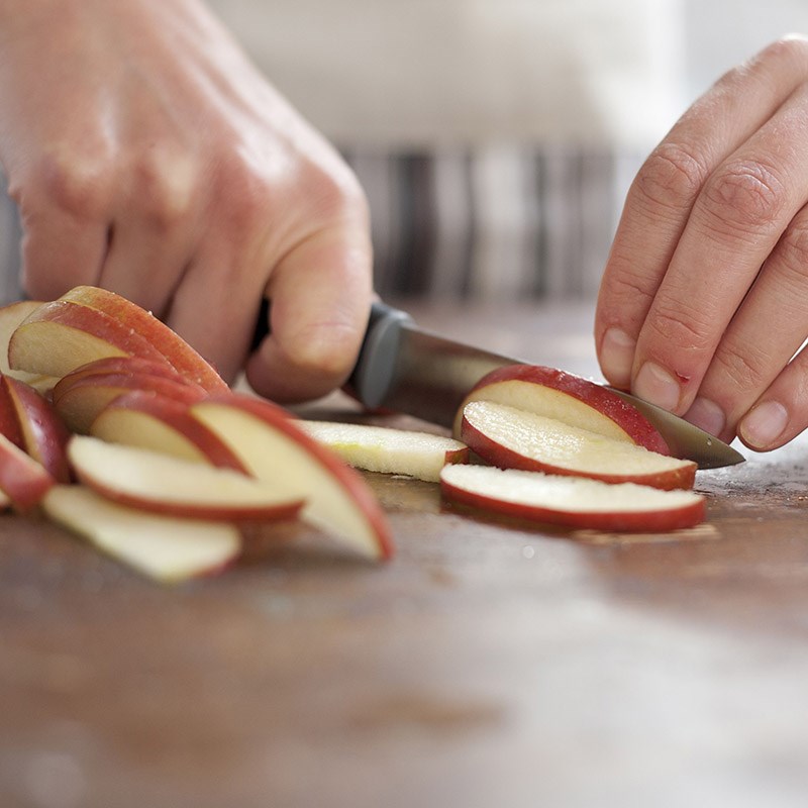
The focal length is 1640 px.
Out of the cut apple piece at (572, 500) and the paring knife at (455, 370), which one is the farther away?
The paring knife

how long is the cut apple piece at (572, 500)
Round it.
0.06 m

How wide is the paring knife at (455, 370), so I know how far to open the claw? Round it.
0.02 m

